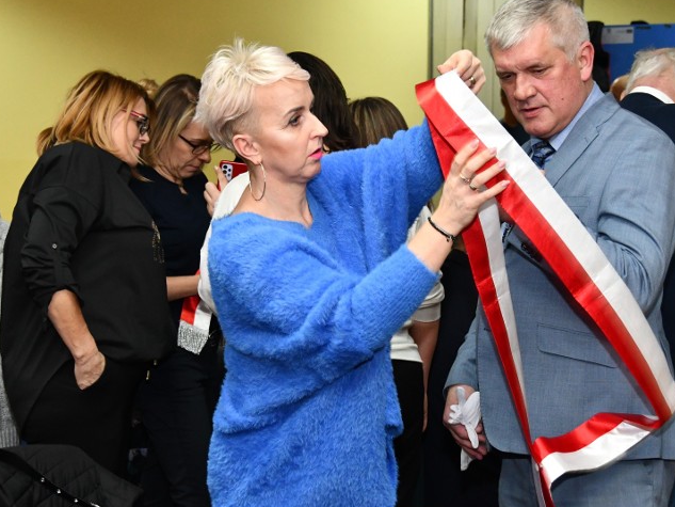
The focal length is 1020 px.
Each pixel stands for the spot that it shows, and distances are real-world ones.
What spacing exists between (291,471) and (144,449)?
2.32 metres

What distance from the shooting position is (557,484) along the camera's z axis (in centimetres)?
210

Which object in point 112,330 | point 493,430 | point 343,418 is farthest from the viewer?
point 112,330

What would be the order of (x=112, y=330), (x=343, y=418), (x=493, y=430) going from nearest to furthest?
(x=343, y=418) → (x=493, y=430) → (x=112, y=330)

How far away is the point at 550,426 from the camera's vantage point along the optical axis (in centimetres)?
208

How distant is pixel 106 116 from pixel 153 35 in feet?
8.51

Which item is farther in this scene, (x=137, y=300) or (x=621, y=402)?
(x=137, y=300)

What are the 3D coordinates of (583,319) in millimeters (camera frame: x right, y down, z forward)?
(498, 134, 2046)

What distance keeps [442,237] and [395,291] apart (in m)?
0.13

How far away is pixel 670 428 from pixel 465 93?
81 cm

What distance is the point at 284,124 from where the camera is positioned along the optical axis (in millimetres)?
1942

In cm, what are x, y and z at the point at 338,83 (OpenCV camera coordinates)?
(0, -52, 311)

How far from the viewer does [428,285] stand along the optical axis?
174 cm

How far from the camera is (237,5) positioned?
19.5 ft

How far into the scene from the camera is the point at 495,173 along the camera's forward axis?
180 centimetres

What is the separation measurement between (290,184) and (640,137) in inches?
28.2

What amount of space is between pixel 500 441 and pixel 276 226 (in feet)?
2.46

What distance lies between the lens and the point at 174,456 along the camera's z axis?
3.34 m

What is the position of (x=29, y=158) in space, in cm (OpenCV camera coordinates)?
(-155, -48, 515)

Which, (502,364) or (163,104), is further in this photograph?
(163,104)

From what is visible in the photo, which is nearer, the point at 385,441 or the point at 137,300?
the point at 385,441

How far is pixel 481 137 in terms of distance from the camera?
6.25ft

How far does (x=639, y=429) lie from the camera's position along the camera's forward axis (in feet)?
6.49
